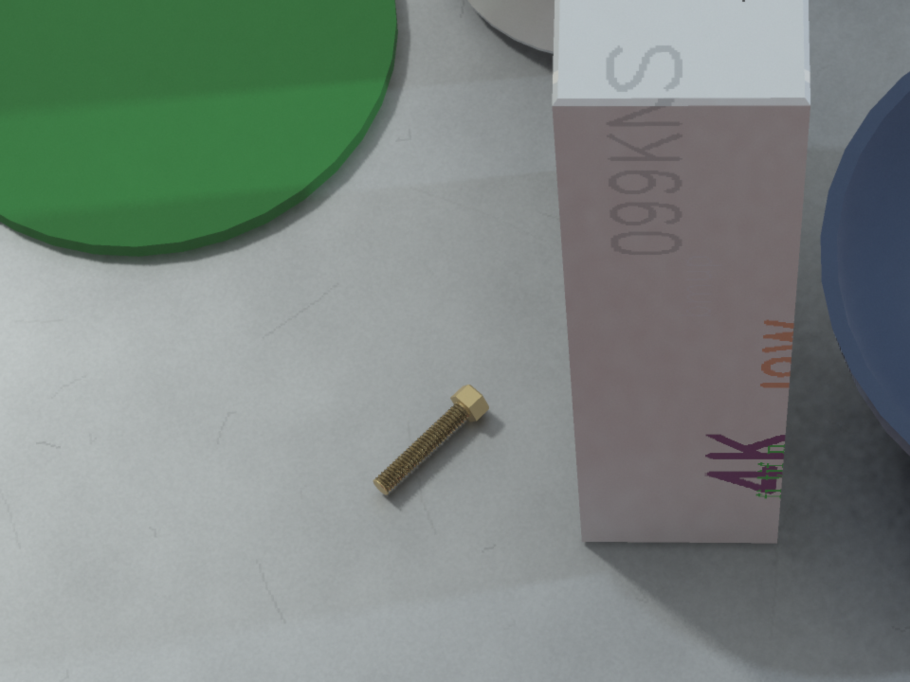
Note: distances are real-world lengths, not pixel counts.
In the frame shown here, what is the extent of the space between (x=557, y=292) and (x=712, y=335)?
105 mm

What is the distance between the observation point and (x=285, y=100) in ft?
1.995

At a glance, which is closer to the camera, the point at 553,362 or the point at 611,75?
the point at 611,75

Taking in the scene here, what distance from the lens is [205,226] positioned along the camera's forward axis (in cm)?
59.6

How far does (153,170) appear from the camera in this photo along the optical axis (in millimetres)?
602

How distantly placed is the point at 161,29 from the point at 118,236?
4.9 cm

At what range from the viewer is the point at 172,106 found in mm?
609

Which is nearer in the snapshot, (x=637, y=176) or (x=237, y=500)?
(x=637, y=176)

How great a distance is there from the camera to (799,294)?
0.584m

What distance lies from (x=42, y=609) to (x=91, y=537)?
0.055 feet

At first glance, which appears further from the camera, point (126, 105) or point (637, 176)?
point (126, 105)

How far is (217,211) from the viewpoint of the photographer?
0.597 meters

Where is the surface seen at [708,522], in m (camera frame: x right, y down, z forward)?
(0.047, 0.034, 0.552)

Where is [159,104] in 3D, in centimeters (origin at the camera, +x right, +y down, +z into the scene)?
(-6.0, -4.8, 61.0)

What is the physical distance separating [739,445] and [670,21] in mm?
115

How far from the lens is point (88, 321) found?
0.592 meters

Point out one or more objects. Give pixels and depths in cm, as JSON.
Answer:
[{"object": "box", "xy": [681, 258], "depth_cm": 46.3}]

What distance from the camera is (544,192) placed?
599 millimetres
